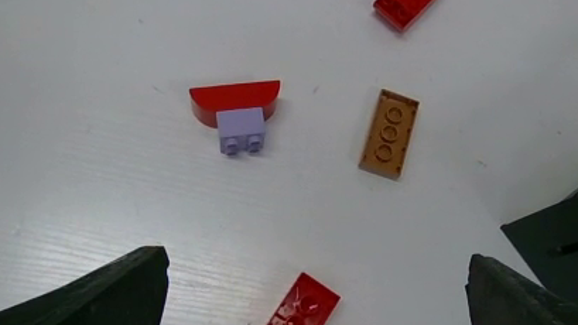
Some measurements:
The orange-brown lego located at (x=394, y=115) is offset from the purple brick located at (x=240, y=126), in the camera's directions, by 11.0 cm right, 1.5 cm up and 4.8 cm forward.
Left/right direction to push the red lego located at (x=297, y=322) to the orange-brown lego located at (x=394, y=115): right.
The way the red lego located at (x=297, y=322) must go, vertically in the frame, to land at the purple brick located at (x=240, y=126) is up.
